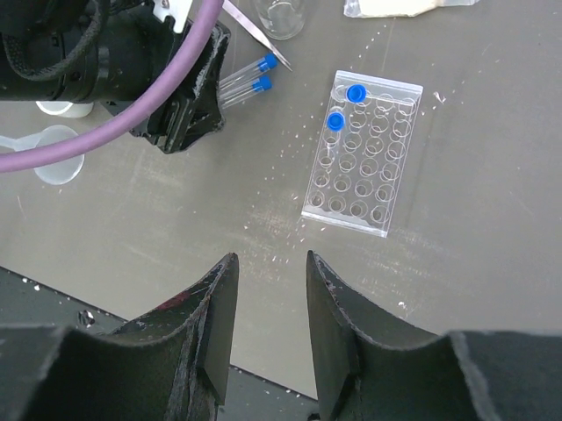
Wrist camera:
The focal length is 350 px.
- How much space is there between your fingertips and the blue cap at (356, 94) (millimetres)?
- 162 mm.
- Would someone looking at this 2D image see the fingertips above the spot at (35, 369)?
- Yes.
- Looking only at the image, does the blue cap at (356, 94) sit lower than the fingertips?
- No.
